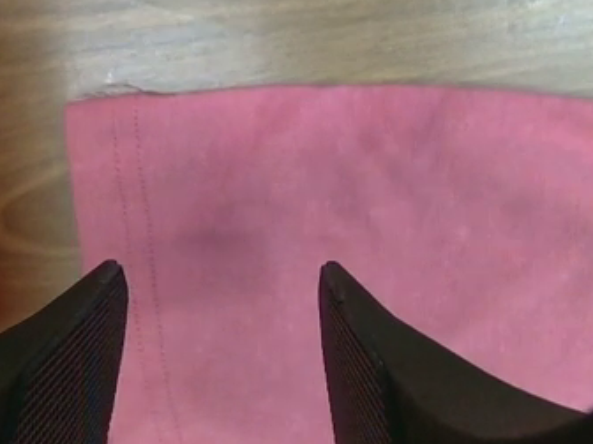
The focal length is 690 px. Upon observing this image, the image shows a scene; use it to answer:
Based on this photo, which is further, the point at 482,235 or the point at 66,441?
the point at 482,235

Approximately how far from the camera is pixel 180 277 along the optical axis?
0.197 meters

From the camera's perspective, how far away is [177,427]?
208 millimetres

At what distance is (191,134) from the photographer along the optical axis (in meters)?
0.186

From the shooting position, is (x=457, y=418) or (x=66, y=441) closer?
(x=457, y=418)

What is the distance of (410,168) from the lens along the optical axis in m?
0.188

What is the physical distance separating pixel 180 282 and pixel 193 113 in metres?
0.049

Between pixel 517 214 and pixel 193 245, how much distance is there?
0.292 ft

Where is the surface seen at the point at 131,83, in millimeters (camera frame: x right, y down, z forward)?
(-45, -38, 183)

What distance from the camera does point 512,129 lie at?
7.27 inches

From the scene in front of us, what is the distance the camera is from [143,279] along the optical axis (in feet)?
0.646

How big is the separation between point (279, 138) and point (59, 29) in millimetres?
66

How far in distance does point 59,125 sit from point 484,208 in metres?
0.118

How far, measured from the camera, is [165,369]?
203 mm

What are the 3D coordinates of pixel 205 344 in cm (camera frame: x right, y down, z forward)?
(-2.7, 3.6, 20.1)

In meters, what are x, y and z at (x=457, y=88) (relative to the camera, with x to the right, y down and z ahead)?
(0.042, -0.035, 0.182)

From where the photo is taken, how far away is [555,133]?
0.606 ft

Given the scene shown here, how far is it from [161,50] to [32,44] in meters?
0.036

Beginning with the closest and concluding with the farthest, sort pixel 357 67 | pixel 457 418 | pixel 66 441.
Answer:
1. pixel 457 418
2. pixel 66 441
3. pixel 357 67

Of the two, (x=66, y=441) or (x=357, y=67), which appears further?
(x=357, y=67)

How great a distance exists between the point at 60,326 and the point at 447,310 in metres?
0.121

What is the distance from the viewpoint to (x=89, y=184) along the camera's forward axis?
0.190 m

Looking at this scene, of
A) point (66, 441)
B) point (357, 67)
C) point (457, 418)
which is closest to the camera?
point (457, 418)
